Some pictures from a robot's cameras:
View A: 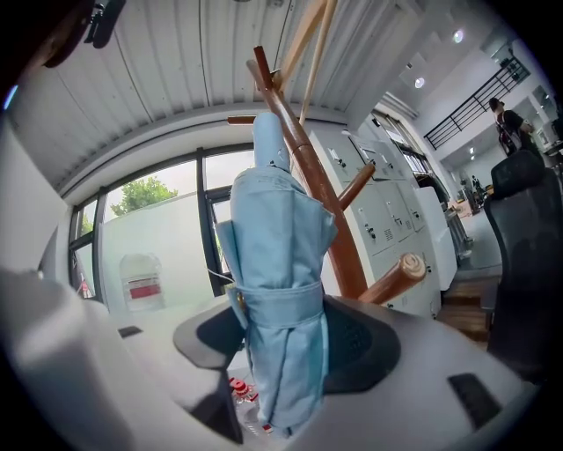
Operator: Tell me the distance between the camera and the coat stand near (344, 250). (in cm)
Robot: 13.5 cm
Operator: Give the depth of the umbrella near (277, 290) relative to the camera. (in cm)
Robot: 6.3 cm
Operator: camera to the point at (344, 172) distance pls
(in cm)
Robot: 74.8 cm
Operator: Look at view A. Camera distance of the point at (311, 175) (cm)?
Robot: 15.3 cm
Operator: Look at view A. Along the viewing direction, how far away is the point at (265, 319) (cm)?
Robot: 6.4 cm
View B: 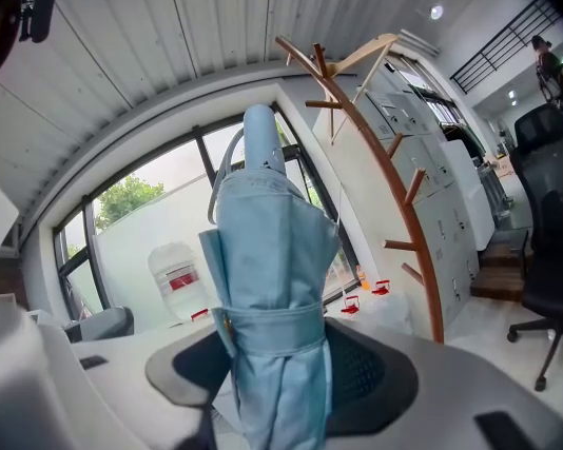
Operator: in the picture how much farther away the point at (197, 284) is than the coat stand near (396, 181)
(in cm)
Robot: 51.4 cm
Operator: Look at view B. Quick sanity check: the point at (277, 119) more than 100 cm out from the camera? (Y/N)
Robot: Y
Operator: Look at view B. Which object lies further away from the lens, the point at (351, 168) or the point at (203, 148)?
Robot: the point at (203, 148)
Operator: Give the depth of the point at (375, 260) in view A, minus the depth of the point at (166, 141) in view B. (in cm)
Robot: -80.7 cm
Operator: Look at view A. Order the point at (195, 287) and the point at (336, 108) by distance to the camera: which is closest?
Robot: the point at (195, 287)
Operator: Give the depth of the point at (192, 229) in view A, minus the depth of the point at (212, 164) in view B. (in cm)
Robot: -26.3 cm
